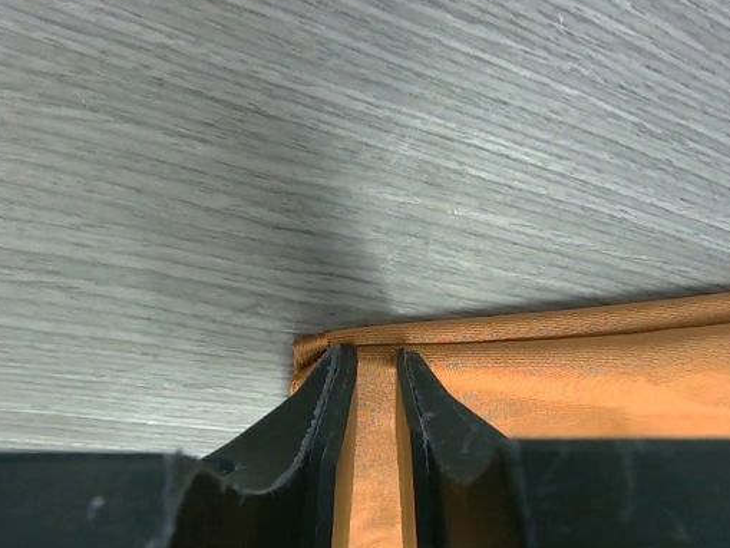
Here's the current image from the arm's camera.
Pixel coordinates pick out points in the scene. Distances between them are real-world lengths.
### Determine the distance from the spot at pixel 534,243 to the spot at pixel 466,213.
2.3cm.

### Where along the depth axis is the spot at pixel 422,194, counting from the camera?
13.3cm.

### For this image, determine the depth of the spot at pixel 650,281.
16.6cm.

